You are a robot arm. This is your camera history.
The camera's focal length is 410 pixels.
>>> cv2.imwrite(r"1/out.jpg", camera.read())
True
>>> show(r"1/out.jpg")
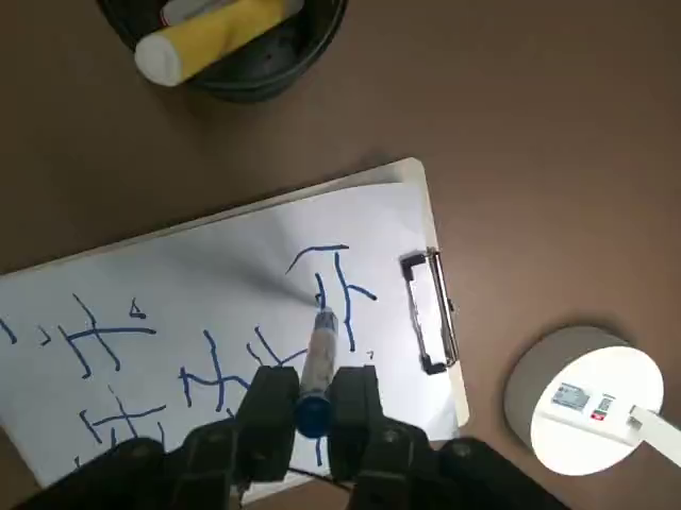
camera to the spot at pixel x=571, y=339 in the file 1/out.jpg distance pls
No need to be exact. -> Around 0.32 meters.
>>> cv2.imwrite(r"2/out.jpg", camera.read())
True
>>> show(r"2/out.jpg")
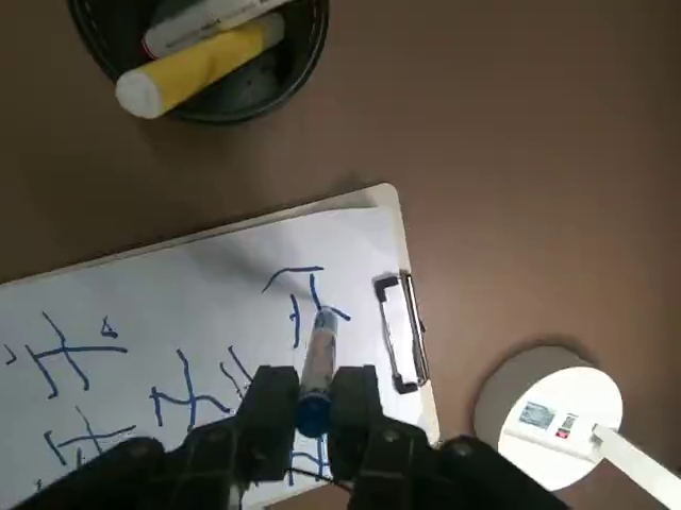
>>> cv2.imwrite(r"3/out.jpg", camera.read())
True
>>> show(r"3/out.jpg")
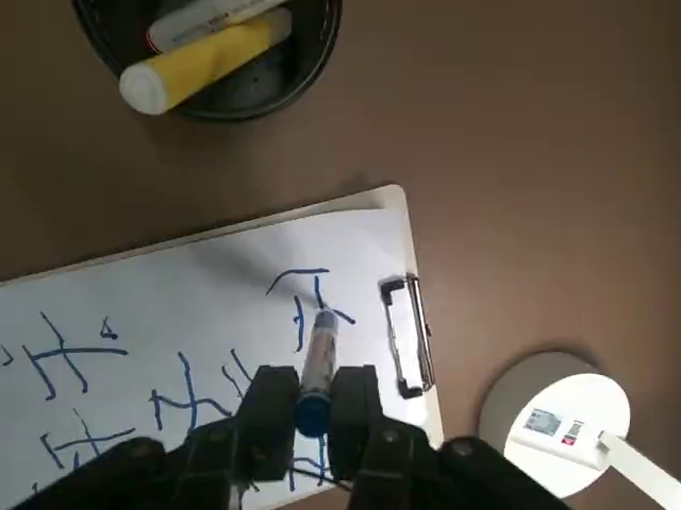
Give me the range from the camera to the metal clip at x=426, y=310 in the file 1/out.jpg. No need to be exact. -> Estimated at 0.30 meters.
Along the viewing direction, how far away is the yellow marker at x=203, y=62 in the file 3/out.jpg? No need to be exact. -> 0.15 meters or so.
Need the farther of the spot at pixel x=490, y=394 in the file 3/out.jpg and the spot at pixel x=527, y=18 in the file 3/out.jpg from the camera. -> Probably the spot at pixel x=490, y=394 in the file 3/out.jpg.
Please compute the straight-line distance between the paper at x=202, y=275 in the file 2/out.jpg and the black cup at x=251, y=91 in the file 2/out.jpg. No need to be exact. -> The distance is about 0.12 meters.
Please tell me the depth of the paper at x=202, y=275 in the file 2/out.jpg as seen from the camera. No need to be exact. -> It's 0.26 meters away.
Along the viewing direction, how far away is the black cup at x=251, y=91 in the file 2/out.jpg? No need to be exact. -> Depth: 0.24 meters.
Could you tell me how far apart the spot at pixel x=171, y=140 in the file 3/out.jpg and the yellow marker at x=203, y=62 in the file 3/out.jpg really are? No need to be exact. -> About 0.10 meters, straight-line.
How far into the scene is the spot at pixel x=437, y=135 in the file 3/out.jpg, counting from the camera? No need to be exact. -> Somewhere near 0.27 meters.
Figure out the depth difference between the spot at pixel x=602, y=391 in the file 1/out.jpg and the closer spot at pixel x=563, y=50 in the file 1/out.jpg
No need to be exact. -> 0.05 meters, approximately.
